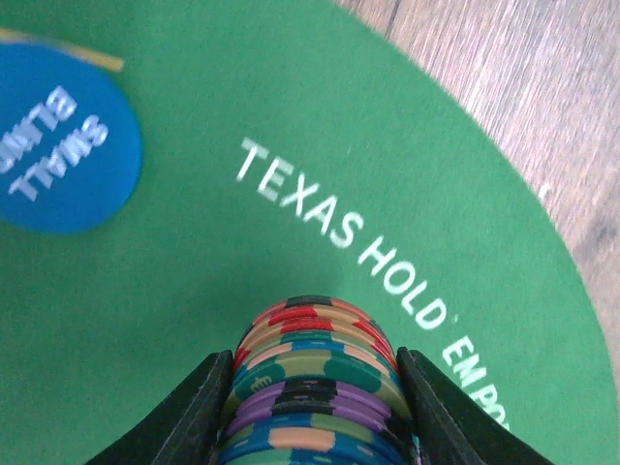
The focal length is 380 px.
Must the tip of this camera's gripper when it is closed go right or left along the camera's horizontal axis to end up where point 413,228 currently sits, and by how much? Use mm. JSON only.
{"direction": "right", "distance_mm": 30}

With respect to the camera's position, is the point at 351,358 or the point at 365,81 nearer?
the point at 351,358

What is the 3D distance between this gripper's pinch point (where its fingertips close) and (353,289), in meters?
0.035

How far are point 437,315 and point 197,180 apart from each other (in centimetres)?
8.9

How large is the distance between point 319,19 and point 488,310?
0.346ft

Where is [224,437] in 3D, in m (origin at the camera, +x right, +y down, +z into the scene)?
(-0.016, 0.037, 0.068)

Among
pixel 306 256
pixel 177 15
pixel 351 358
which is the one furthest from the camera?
pixel 306 256

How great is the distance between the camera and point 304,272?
0.120m

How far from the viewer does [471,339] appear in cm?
13.2

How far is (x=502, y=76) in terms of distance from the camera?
10.8cm

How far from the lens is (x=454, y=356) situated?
5.26 inches

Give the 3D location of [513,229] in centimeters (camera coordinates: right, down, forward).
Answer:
(6.4, -0.2, 12.1)

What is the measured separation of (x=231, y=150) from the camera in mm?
107

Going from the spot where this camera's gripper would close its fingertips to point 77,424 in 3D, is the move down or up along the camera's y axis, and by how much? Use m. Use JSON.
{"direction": "down", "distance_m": 0.031}

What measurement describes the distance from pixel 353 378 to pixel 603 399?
0.136 meters

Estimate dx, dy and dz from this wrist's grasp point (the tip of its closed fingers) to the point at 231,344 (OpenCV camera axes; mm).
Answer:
(-28, 1, 30)

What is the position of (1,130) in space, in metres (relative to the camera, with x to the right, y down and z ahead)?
(-0.080, -0.027, 0.097)

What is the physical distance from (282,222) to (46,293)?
0.247ft

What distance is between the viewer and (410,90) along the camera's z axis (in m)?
0.106

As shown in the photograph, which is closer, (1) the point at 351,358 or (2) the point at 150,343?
(1) the point at 351,358

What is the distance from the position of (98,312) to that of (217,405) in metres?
0.064

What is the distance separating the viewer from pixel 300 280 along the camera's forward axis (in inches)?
4.74

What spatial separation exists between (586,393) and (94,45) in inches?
7.90

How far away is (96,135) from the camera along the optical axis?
3.89 inches

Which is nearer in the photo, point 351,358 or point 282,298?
point 351,358

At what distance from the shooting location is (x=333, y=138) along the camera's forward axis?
0.108 m

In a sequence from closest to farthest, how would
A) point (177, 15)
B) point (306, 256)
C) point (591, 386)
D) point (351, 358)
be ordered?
1. point (351, 358)
2. point (177, 15)
3. point (306, 256)
4. point (591, 386)
